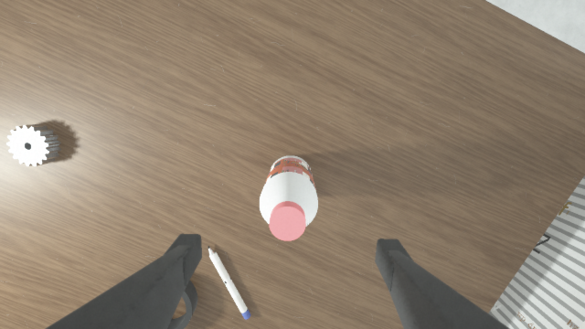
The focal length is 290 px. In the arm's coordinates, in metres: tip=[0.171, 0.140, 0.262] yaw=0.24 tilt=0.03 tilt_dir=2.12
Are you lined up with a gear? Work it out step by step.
Gear: pixel (34, 144)
Going straight down, the gripper lands at: (293, 147)
Gap right in the picture ≈ -0.322 m
Gap up in the picture ≈ -0.004 m
Picture right, in the arm's axes = (cos(yaw), sin(yaw)) = (cos(0.24), sin(0.24)) = (0.971, 0.238)
Picture up, in the arm's axes = (-sin(yaw), cos(yaw)) = (-0.238, 0.971)
Move = gap right · picture right + gap up · picture up = -0.322 · (0.971, 0.238) + (-0.004) · (-0.238, 0.971) = (-0.312, -0.081) m
Target = tip + move = (0.171, 0.140) + (-0.312, -0.081) = (-0.141, 0.059) m
Length of the move = √((-0.312)² + (-0.081)²) = 0.322 m
Lined up (within 0.02 m)? 0.322 ≥ 0.02, so no
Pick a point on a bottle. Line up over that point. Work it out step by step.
Bottle: pixel (289, 197)
Going straight down, the gripper lands at: (293, 147)
Gap right in the picture ≈ -0.002 m
Gap up in the picture ≈ -0.024 m
Picture right, in the arm's axes = (cos(yaw), sin(yaw)) = (cos(0.24), sin(0.24)) = (0.971, 0.238)
Picture up, in the arm's axes = (-sin(yaw), cos(yaw)) = (-0.238, 0.971)
Move = gap right · picture right + gap up · picture up = -0.002 · (0.971, 0.238) + (-0.024) · (-0.238, 0.971) = (0.004, -0.024) m
Target = tip + move = (0.171, 0.140) + (0.004, -0.024) = (0.175, 0.116) m
Length of the move = √(0.004² + (-0.024)²) = 0.024 m
Lined up before the move (within 0.02 m)? 0.024 ≥ 0.02, so no
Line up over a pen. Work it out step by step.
Pen: pixel (228, 283)
Going straight down, the gripper lands at: (293, 147)
Gap right in the picture ≈ -0.086 m
Gap up in the picture ≈ -0.195 m
Picture right, in the arm's axes = (cos(yaw), sin(yaw)) = (cos(0.24), sin(0.24)) = (0.971, 0.238)
Picture up, in the arm's axes = (-sin(yaw), cos(yaw)) = (-0.238, 0.971)
Move = gap right · picture right + gap up · picture up = -0.086 · (0.971, 0.238) + (-0.195) · (-0.238, 0.971) = (-0.037, -0.210) m
Target = tip + move = (0.171, 0.140) + (-0.037, -0.210) = (0.134, -0.070) m
Length of the move = √((-0.037)² + (-0.210)²) = 0.213 m
Lined up before the move (within 0.02 m)? 0.213 ≥ 0.02, so no
